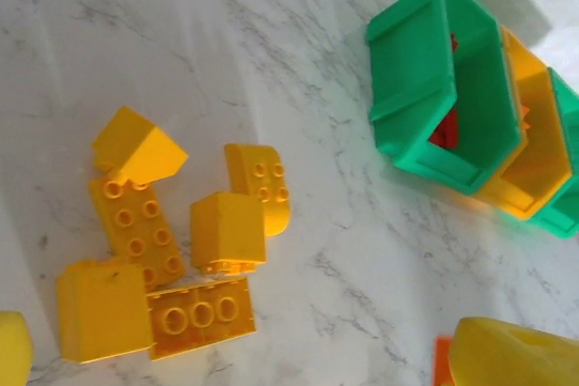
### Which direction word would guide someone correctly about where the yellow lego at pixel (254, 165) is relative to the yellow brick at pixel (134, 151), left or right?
right

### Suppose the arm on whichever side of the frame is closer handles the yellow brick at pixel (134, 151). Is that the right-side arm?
no

